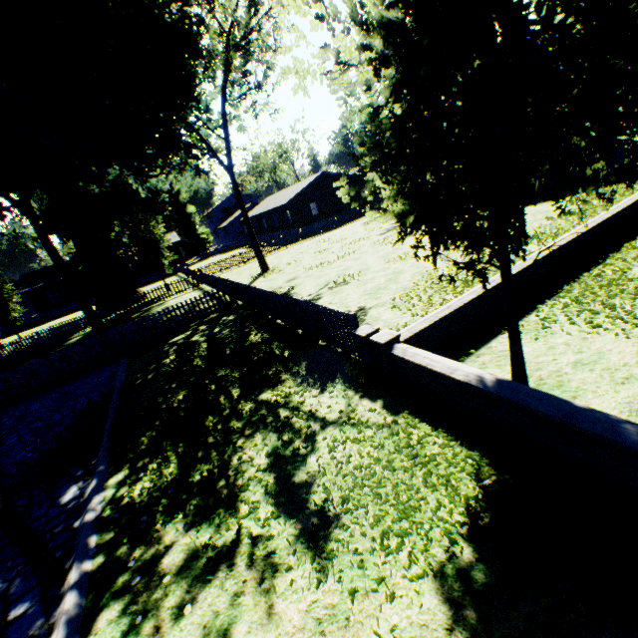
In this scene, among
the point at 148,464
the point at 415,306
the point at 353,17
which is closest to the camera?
the point at 353,17

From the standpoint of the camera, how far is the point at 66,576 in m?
4.55

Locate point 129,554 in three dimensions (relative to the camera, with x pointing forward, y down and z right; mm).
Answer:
(4637, 3427, -2760)

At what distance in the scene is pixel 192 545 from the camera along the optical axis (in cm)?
445

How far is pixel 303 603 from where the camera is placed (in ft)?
11.1

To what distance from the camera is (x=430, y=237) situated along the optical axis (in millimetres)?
4344

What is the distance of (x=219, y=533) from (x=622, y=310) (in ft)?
27.0

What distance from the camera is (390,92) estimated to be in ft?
13.0

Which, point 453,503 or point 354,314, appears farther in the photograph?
point 354,314

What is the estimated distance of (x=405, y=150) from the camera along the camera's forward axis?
378 centimetres

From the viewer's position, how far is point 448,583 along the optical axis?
10.4 feet

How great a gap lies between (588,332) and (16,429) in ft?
52.5

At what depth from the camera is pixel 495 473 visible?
4035 mm

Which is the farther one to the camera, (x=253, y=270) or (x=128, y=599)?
(x=253, y=270)

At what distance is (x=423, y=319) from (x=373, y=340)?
1.27 m

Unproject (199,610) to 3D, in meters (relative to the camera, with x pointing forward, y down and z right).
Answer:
(3.65, 3.33, -1.36)

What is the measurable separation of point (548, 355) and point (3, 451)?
1410 cm

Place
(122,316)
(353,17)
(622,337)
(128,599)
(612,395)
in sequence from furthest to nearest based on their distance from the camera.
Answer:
(122,316) → (622,337) → (612,395) → (128,599) → (353,17)

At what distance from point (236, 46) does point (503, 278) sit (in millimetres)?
20580

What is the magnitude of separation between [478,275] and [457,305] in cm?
283

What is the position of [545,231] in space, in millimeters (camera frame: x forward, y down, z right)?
(12109, -3311, 8609)

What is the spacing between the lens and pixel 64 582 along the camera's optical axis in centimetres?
453

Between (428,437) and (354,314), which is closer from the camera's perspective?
(428,437)
